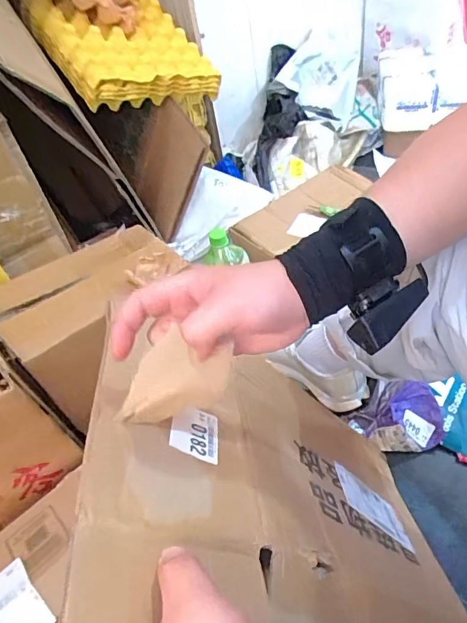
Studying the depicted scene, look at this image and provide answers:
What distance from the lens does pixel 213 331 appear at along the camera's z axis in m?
0.302

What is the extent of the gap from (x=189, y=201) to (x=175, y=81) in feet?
0.837

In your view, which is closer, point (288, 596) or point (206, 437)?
point (288, 596)

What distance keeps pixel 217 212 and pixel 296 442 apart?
833mm

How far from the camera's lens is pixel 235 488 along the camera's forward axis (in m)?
0.327

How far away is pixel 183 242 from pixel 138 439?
928 millimetres

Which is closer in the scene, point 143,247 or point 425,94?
point 143,247

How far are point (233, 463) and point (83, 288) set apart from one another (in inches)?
18.15

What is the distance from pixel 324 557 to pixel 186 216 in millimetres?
983

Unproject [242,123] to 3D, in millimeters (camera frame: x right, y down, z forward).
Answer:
(54, -524, 1341)

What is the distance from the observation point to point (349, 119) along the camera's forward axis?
4.548ft

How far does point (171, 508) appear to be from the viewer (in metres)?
0.283

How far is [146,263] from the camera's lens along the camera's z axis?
73.4cm

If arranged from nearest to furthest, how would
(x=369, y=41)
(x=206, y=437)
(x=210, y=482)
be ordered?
(x=210, y=482) < (x=206, y=437) < (x=369, y=41)

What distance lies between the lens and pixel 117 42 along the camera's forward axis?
1.050 m

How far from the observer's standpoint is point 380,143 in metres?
1.391

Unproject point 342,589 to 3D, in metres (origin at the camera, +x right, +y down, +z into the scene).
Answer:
(0.089, 0.223, 0.318)

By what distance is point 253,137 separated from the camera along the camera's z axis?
136.8 centimetres

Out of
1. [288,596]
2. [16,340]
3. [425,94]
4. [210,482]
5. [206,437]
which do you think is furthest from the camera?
[425,94]

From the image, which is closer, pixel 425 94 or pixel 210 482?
pixel 210 482

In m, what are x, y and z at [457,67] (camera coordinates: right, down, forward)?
(0.720, -0.754, 1.350)

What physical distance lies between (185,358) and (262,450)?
0.132 m

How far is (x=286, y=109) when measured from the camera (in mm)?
1244
